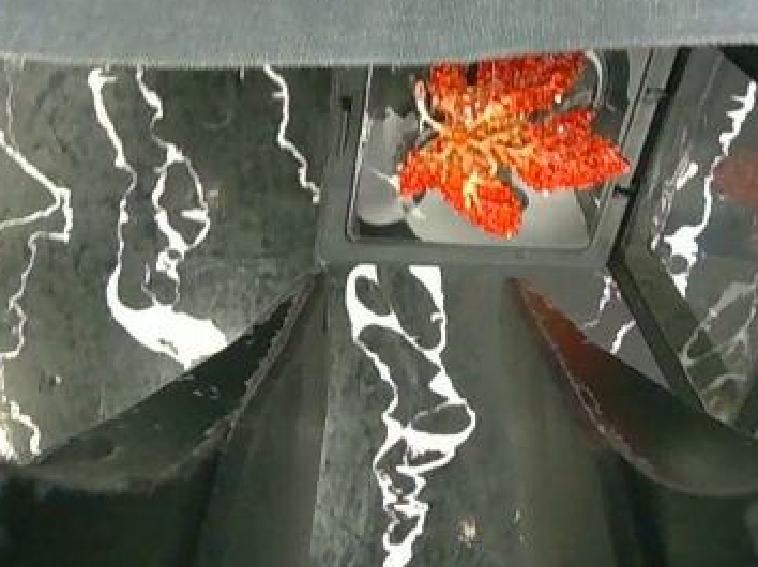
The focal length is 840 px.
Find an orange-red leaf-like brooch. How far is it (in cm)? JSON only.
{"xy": [493, 114], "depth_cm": 16.6}
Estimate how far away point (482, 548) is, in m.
0.266
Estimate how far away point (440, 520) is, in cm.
25.5
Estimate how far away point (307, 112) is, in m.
0.176
